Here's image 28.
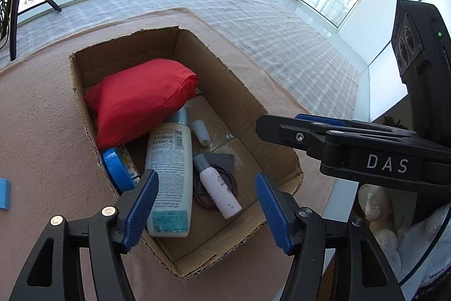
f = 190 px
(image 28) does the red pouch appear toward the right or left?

left

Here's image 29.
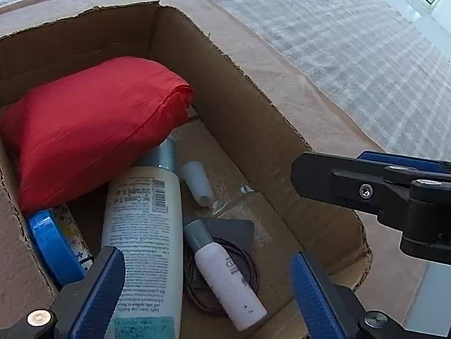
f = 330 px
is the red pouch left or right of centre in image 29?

left

